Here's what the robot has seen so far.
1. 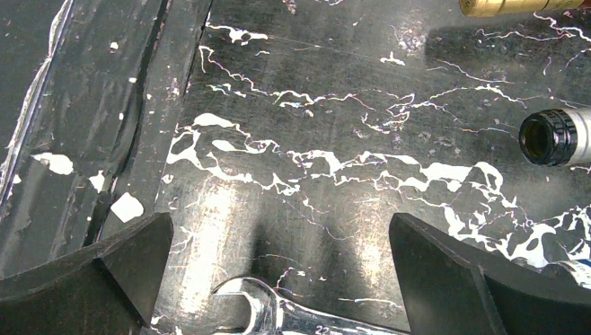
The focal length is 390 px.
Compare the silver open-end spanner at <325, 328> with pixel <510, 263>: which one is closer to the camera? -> Pixel <510, 263>
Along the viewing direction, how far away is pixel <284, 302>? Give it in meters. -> 0.236 m
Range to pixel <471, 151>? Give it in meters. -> 0.255 m
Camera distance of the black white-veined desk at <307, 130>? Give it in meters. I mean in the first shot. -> 0.259 m
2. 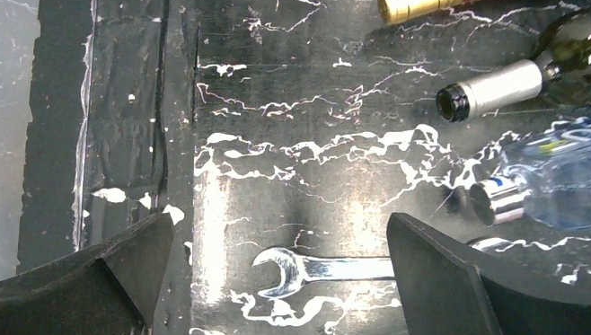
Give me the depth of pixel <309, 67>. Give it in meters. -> 0.354 m
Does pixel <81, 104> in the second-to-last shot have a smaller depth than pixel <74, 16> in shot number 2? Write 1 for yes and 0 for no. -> 1
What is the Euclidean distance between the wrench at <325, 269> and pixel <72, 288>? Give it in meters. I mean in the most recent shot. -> 0.273 m
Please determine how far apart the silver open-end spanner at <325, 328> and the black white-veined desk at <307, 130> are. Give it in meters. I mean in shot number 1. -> 0.124 m
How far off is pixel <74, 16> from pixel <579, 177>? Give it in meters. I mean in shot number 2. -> 0.435 m
